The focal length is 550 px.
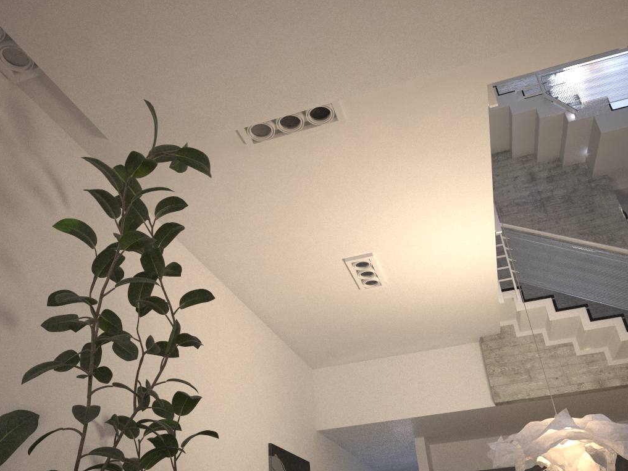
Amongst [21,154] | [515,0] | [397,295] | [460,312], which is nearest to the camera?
[515,0]

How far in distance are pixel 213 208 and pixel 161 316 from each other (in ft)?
2.90

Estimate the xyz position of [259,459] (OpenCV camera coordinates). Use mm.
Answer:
(-515, 2098, 5015)

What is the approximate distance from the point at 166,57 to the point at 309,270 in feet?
8.63

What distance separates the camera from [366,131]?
11.6ft

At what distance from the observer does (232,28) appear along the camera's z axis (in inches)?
106

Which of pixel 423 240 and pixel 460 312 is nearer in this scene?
pixel 423 240

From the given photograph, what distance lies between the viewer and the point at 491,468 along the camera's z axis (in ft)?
25.5

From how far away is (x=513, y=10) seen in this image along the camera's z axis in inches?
107

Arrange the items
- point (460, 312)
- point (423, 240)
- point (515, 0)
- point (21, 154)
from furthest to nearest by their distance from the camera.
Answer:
point (460, 312) > point (423, 240) > point (21, 154) > point (515, 0)

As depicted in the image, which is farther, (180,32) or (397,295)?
(397,295)

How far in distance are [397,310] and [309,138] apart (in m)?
2.89

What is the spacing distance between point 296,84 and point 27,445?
7.41ft

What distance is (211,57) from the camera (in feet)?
9.30

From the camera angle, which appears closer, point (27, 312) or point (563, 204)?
point (27, 312)

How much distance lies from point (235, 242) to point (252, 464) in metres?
2.04

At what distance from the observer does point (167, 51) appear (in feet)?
9.15

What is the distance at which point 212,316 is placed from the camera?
4760 millimetres

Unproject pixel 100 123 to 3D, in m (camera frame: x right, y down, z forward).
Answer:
(-1.22, -0.64, 3.17)

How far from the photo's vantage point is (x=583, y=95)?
22.6 ft

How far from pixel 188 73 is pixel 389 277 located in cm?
299

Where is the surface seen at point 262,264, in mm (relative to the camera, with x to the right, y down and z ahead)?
(-459, 261, 4886)

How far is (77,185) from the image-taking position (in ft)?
11.0
